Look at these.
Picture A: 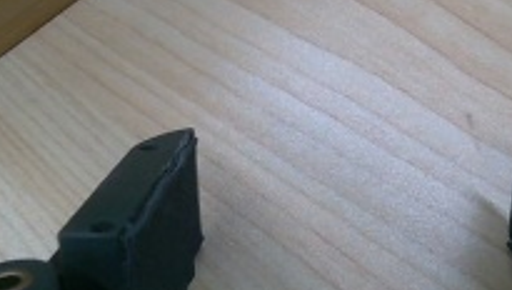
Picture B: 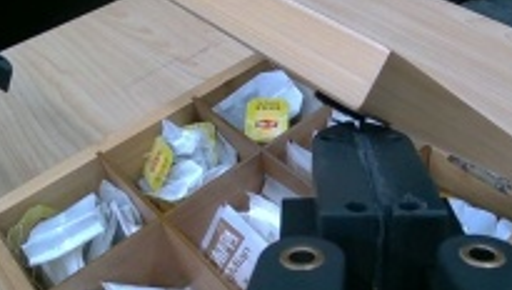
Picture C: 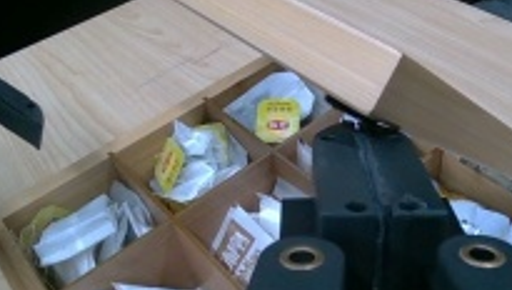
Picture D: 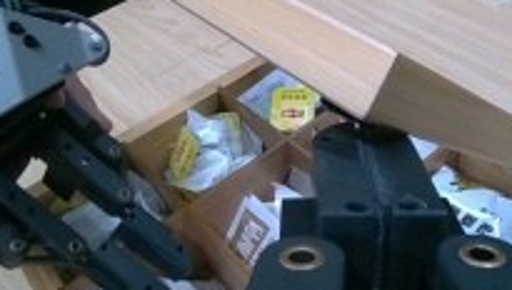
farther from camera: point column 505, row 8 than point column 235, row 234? Yep
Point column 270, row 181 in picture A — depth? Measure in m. About 0.112m
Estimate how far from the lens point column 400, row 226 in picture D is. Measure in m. About 0.075m
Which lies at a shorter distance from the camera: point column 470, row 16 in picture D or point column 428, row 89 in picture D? Point column 428, row 89 in picture D
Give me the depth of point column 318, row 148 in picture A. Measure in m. About 0.115m
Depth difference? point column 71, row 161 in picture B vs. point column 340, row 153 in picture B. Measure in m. About 0.239m
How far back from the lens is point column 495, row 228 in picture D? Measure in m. About 0.250m
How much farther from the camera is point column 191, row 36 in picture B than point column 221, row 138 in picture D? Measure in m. 0.220m
